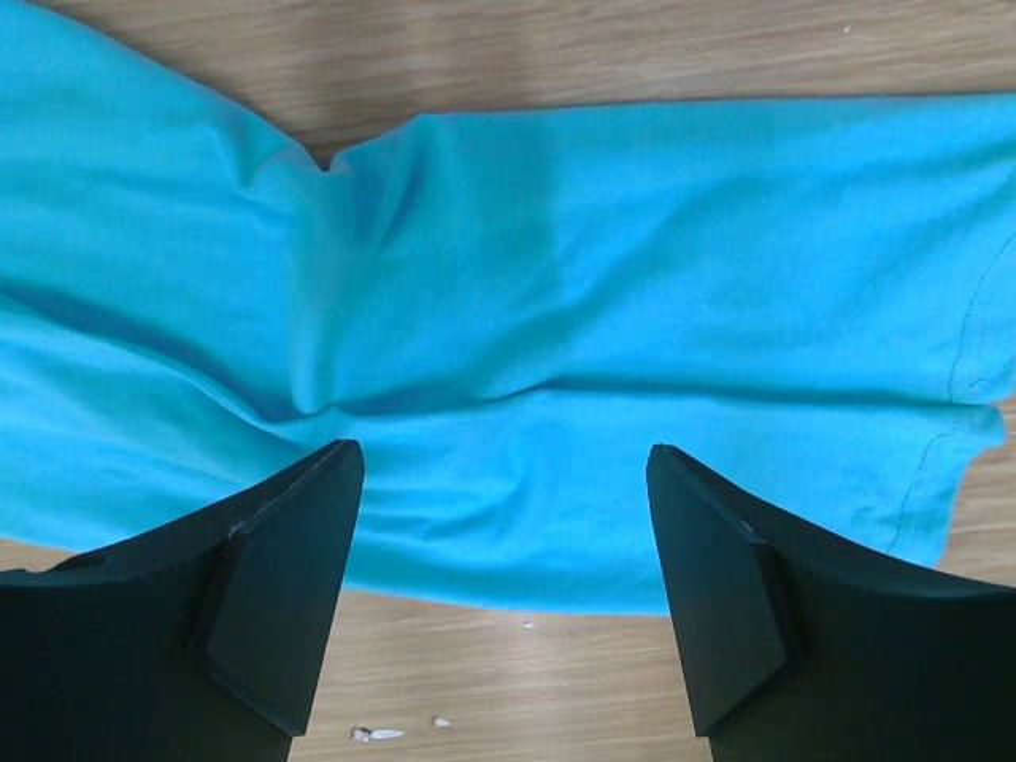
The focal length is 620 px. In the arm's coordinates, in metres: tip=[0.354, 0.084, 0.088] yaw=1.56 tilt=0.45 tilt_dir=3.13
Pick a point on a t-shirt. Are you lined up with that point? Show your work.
T-shirt: at (767, 286)
Spot straight below the gripper: (502, 344)
Error right in the picture ≈ 0.090 m
Error up in the picture ≈ 0.022 m
Picture right, in the arm's axes = (cos(yaw), sin(yaw)) = (cos(1.56), sin(1.56)) = (0.011, 1.000)
Picture up, in the arm's axes = (-sin(yaw), cos(yaw)) = (-1.000, 0.011)
Move = error right × picture right + error up × picture up = 0.090 × (0.011, 1.000) + 0.022 × (-1.000, 0.011) = (-0.021, 0.090) m
Goal = tip + move = (0.354, 0.084) + (-0.021, 0.090) = (0.333, 0.174) m
Distance to move = √((-0.021)² + 0.090²) = 0.092 m
Lined up (within 0.02 m)? 0.092 ≥ 0.02, so no
